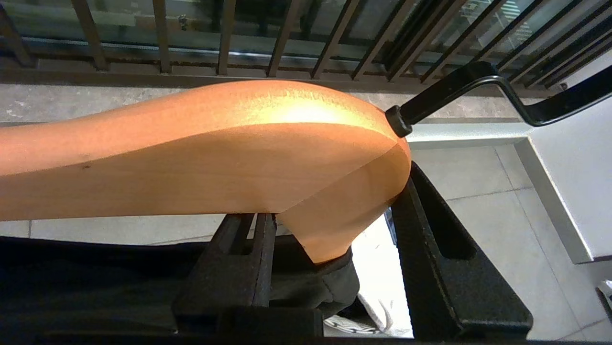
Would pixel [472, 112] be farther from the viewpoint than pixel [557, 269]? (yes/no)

No

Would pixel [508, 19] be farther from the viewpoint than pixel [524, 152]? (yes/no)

No

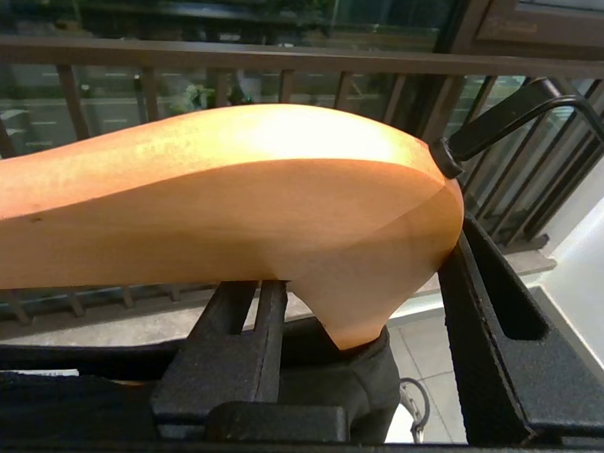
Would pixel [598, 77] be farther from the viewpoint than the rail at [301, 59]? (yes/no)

Yes

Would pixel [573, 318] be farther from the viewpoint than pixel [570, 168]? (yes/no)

Yes

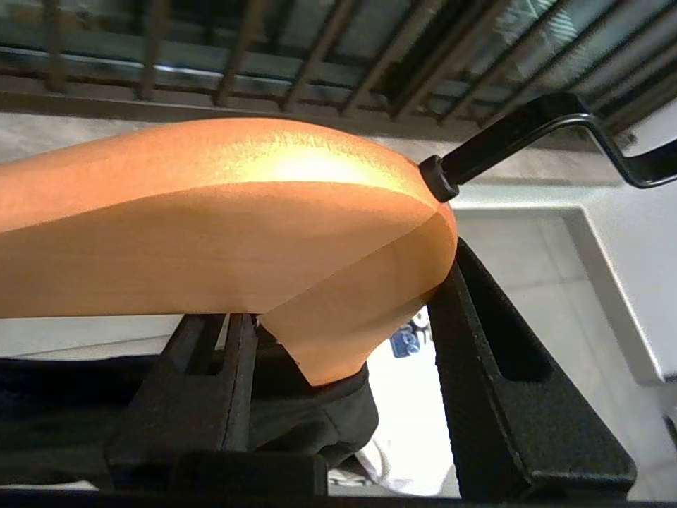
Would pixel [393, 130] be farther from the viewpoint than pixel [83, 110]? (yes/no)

Yes

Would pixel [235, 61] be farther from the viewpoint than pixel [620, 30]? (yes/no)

No

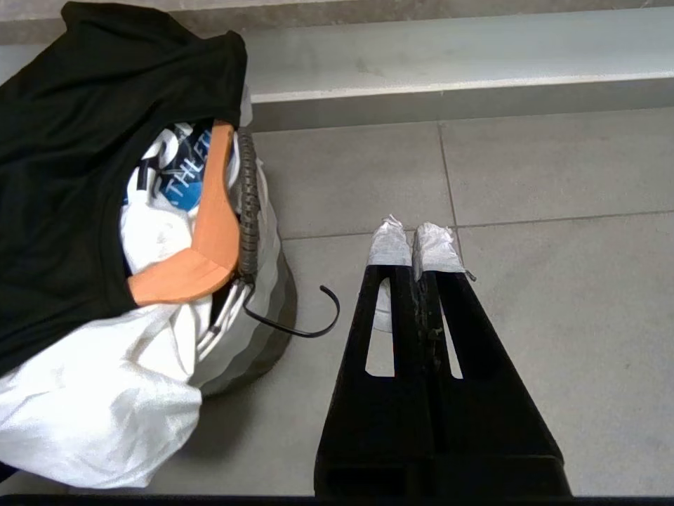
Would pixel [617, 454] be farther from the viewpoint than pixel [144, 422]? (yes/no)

Yes

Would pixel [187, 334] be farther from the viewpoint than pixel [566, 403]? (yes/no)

No

